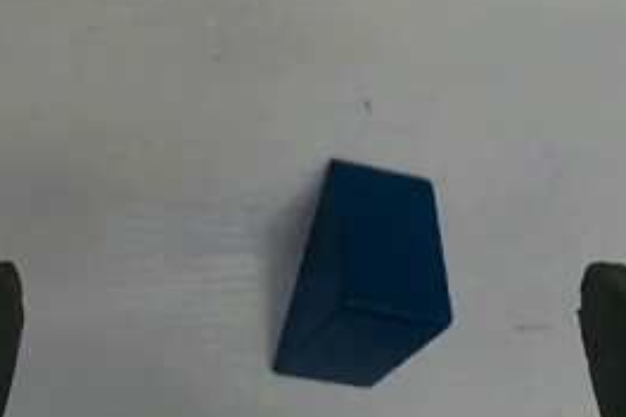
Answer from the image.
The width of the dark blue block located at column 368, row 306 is 3.6 centimetres.
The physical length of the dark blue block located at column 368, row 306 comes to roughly 5.4 centimetres.
